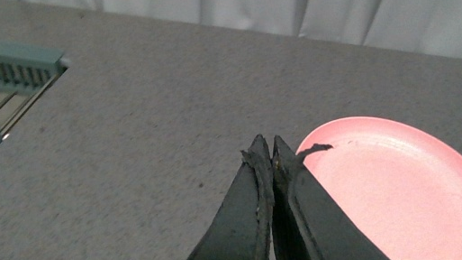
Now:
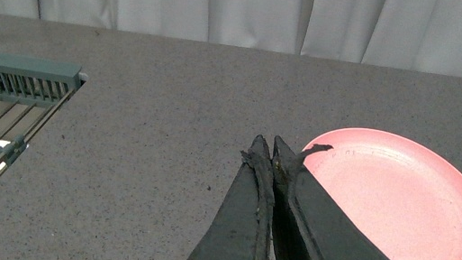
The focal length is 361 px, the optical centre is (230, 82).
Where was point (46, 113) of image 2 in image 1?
[25, 103]
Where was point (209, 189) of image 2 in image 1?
[201, 186]
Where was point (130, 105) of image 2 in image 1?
[115, 93]
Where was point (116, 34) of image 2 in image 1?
[102, 16]
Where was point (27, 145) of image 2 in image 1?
[3, 139]
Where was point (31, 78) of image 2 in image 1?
[9, 64]
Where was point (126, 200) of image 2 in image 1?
[110, 200]
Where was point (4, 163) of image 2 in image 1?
out of view
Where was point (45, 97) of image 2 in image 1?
[26, 84]
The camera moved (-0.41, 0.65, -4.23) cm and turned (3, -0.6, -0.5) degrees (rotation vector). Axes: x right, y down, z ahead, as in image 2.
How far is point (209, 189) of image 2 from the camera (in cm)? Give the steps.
Match in image 1: (201, 186)
Lens distortion: small
Without the rotation = (201, 186) rotated by (-3, 0.6, 0.5) degrees = (203, 206)
Parallax in y = 206 - 189 = 17 px
Pixels from centre = 206 - 82 = 124 px
Depth = (focal length * move down - pixels from centre * move ahead) / parallax = (361 * 0.65 - 124 * (-4.23)) / 17 = (234.65 - (-524.52)) / 17 = 759.17 / 17 = 44.7 cm
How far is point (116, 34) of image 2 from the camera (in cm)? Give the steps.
Match in image 1: (102, 16)
Lens distortion: small
Without the rotation = (102, 16) rotated by (-3, 0.6, 0.5) degrees = (108, 34)
Parallax in x = 108 - 116 = -8 px, too small to triangulate
Depth by eye ~ 79.4 cm
